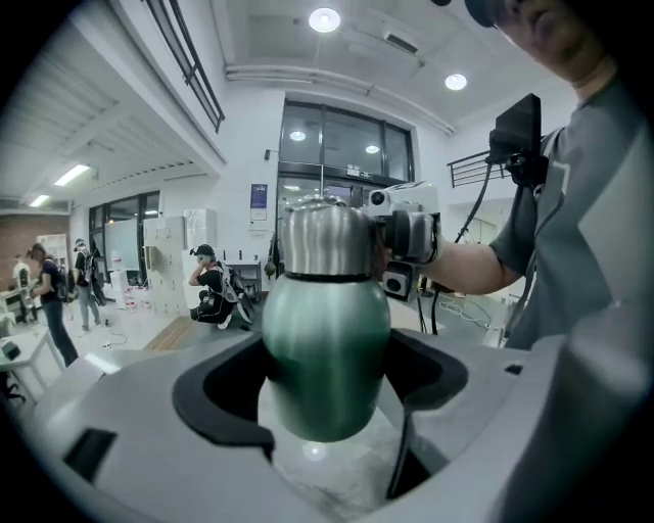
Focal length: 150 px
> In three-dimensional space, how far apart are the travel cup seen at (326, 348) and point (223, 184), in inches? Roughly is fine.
Approx. 137 in.
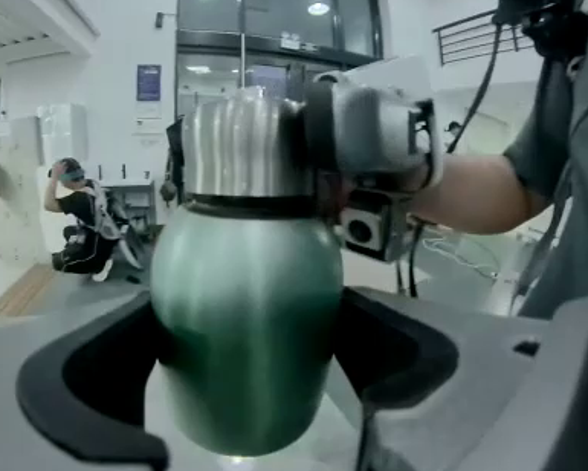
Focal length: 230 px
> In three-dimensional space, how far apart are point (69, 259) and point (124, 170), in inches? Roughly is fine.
Approx. 55 in.
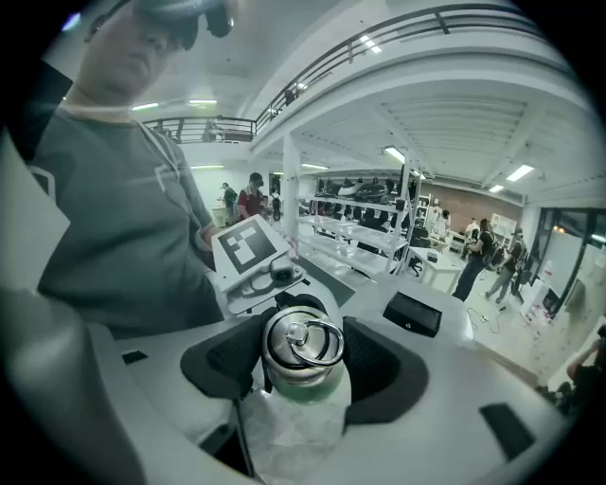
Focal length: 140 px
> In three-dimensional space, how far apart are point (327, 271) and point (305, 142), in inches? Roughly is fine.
Approx. 128 in.
